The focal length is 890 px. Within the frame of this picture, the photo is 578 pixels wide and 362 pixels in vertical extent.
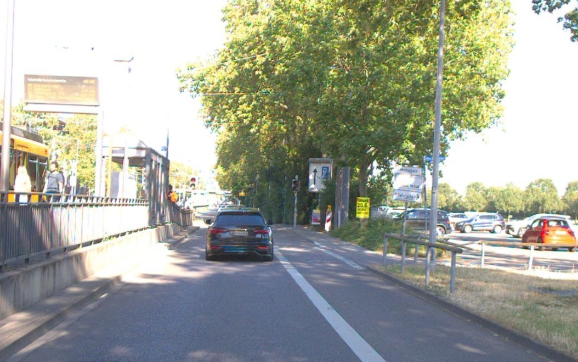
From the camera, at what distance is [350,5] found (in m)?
20.3

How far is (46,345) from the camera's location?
9177 mm

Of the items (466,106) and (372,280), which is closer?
(372,280)

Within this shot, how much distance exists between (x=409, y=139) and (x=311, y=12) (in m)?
7.39

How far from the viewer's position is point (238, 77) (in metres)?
54.4

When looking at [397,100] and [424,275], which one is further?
[397,100]

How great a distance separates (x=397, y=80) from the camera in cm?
3991

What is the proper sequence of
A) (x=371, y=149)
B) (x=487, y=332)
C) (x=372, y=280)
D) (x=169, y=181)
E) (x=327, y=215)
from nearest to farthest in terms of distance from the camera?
(x=487, y=332) → (x=372, y=280) → (x=169, y=181) → (x=371, y=149) → (x=327, y=215)

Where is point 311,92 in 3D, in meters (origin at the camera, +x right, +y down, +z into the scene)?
(0.97, -3.62, 38.19)

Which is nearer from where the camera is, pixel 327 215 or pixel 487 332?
pixel 487 332

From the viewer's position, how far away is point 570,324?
34.8ft

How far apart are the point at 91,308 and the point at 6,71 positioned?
3.47 meters

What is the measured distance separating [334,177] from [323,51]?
16128 mm

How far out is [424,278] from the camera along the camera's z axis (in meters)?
17.5

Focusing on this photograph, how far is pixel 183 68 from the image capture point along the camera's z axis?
188 feet

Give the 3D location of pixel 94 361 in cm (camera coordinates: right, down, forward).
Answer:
(-185, 163, 831)

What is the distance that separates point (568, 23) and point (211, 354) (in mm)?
15797

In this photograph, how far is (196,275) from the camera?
18.4m

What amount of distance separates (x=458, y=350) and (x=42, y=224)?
21.1ft

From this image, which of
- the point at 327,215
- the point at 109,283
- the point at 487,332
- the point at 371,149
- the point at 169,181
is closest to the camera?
the point at 487,332

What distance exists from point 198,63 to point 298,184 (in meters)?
13.5

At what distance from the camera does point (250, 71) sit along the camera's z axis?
52191 mm

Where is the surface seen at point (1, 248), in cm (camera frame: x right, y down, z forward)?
(-346, 78, 1052)
